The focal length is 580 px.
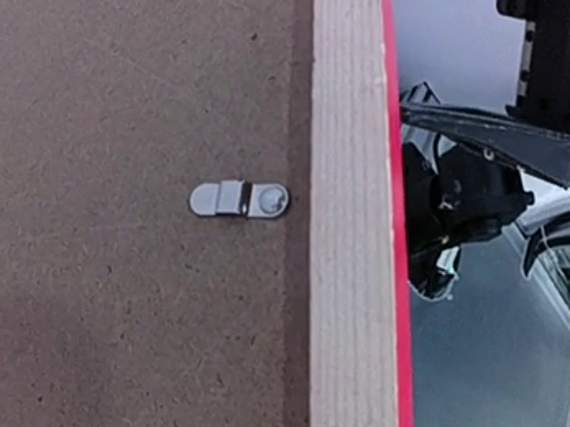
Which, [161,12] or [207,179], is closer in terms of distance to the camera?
[207,179]

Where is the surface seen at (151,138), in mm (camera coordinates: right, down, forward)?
(-31, -17, 132)

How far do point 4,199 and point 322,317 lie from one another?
0.098 metres

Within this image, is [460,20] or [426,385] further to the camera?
[460,20]

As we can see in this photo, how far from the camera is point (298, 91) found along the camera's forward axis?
0.394 ft

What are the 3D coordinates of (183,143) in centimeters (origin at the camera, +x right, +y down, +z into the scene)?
(-2.3, -1.5, 12.8)

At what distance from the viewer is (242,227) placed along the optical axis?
116mm

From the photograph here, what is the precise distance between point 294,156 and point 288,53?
0.025m

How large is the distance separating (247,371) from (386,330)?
31mm

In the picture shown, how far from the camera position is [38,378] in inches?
5.12

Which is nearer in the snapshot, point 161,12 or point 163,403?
point 163,403

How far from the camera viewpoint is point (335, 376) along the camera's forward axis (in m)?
0.092

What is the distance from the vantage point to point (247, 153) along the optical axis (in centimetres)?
12.1

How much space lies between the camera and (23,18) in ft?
0.539

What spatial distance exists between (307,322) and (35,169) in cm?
8.5

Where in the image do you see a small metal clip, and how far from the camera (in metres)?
[239,197], 0.116 metres

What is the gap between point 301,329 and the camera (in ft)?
0.347

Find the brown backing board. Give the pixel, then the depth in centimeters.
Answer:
(66, 327), 12.8 centimeters

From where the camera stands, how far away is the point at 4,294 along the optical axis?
138 millimetres
